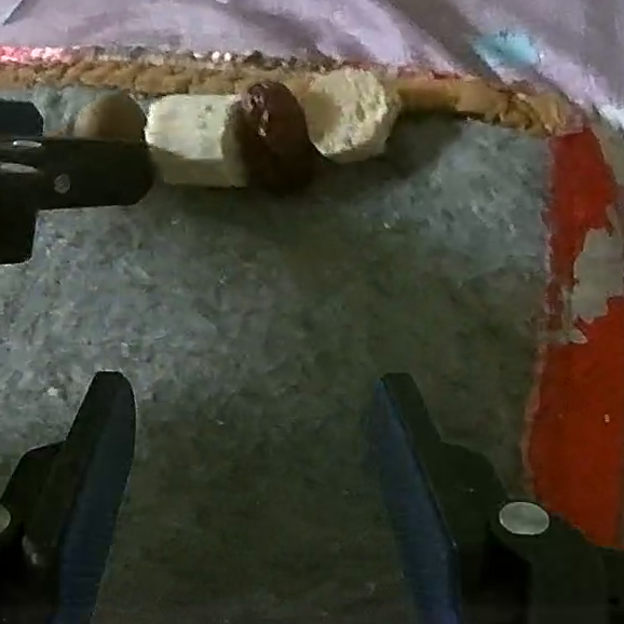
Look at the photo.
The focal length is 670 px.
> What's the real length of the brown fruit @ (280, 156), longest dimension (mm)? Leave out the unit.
31
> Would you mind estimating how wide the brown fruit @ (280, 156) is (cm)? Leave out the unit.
1.8
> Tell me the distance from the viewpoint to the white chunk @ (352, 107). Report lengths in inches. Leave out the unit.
6.7
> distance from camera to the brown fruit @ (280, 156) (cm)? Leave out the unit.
17.7
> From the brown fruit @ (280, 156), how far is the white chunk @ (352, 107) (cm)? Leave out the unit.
2.3
